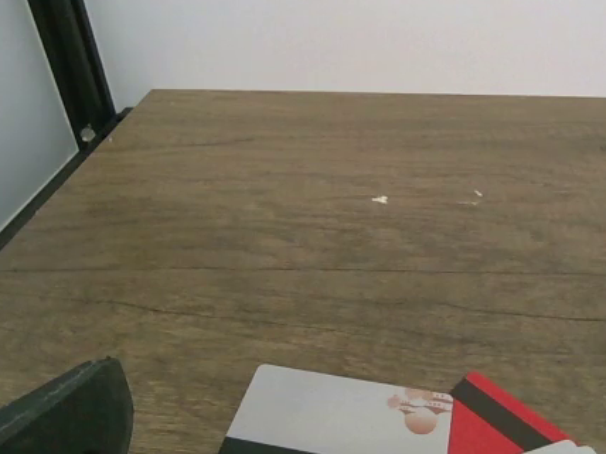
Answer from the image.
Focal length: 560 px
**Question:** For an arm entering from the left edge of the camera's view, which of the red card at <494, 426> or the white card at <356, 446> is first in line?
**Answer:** the white card

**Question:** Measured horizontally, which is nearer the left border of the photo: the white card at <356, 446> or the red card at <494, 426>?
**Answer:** the white card

